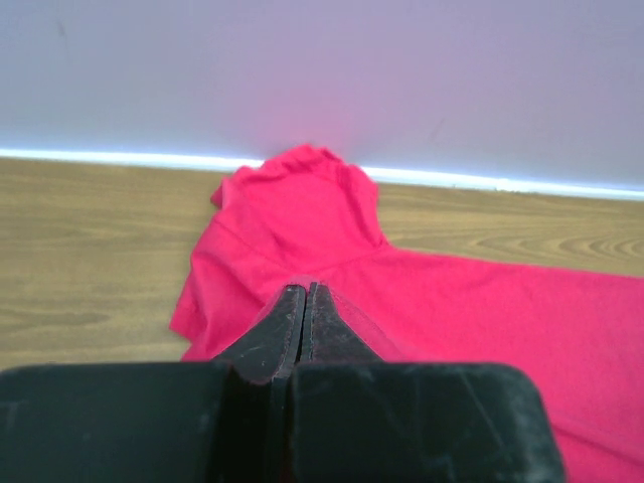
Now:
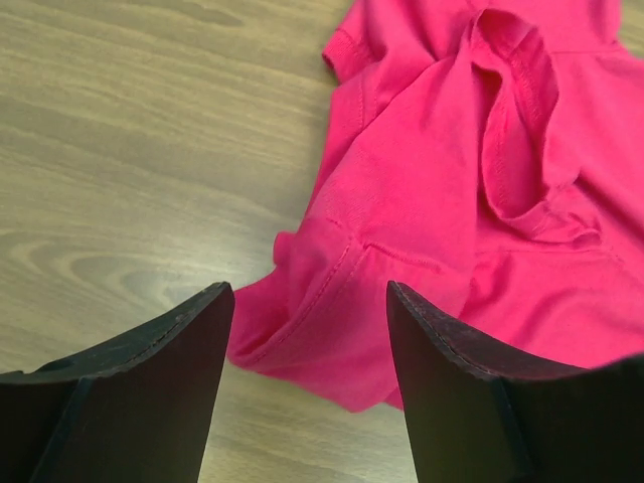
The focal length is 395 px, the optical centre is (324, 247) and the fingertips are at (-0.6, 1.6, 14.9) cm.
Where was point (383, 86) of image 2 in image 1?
[209, 346]
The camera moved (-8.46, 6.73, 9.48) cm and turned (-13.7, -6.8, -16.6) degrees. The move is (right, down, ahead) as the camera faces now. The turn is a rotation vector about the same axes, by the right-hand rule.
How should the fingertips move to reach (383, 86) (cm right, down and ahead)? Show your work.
Same point in image 1: (209, 346)
Lens distortion: small
Without the rotation = (209, 346) rotated by (13.7, 6.8, 16.6) degrees = (251, 221)
Shift in y = 221 - 86 = 135 px
Pixels from centre = 221 - 247 = -26 px
Depth = (focal length * move down - pixels from centre * move ahead) / shift = (395 * 6.73 - (-26) * 9.48) / 135 = (2658.35 - (-246.48)) / 135 = 2904.83 / 135 = 21.5 cm
Right of the camera = (x - centre x) * depth / focal length = (383 - 324) * 21.5 / 395 = 3.2 cm
Down from the camera = (y - centre y) * depth / focal length = (86 - 247) * 21.5 / 395 = -8.8 cm
From the fingertips = (right, down, depth) - fingertips = (3.2, -8.8, 21.5) - (-0.6, 1.6, 14.9) = (3.8, -10.4, 6.6) cm
Would the fingertips close on that exact spot? no
